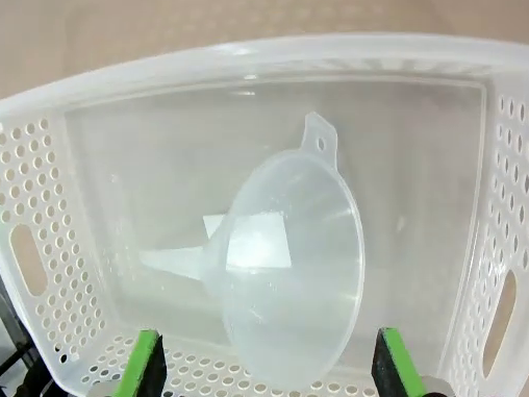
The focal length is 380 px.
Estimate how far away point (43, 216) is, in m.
0.23
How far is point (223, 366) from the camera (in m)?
0.27
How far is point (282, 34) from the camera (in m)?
0.17
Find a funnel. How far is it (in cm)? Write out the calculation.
Position in the image: (285, 274)
Edge pixels: (236, 192), (352, 331)
Span in the image = sqrt((352 - 236)**2 + (331 - 192)**2) = 181 px
Real span ~ 11.2 cm
Distance from the camera = focal length * real span / span in the image = 380 * 11.2 / 181 = 23.5 cm
